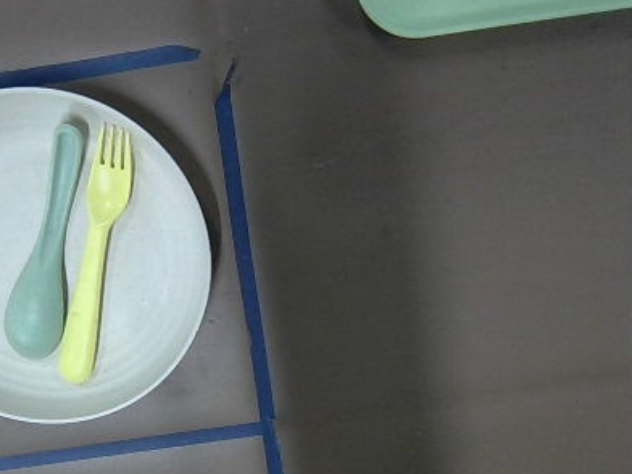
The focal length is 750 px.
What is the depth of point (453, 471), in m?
0.483
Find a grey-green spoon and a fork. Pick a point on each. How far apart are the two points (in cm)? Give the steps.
Grey-green spoon: pixel (34, 316), depth ≈ 43.8 cm
Fork: pixel (108, 189), depth ≈ 40.8 cm
Offset in the image plane ≈ 8.5 cm
Depth offset = 43.8 − 40.8 = 3.0 cm
Straight-line distance = √(offset in the image plane² + depth offset²) = √(8.5² + 3.0²) = 9.0 cm
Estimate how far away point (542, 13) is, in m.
0.395
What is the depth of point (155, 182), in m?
0.414
